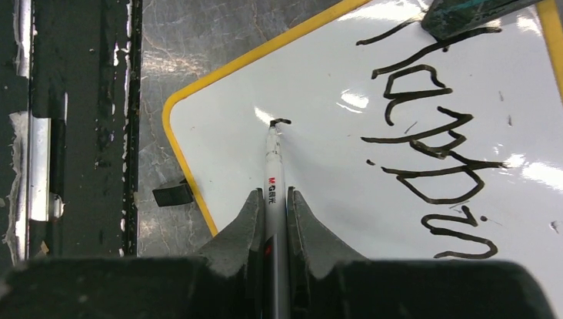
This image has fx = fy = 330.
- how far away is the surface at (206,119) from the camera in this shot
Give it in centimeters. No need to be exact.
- Around 21cm.
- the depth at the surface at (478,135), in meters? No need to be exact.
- Around 0.15m.
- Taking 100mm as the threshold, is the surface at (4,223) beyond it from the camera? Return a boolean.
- True
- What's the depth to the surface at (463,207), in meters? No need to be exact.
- Around 0.16m.
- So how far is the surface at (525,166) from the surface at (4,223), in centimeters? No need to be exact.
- Around 30cm.
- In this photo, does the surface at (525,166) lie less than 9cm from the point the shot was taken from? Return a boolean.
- False
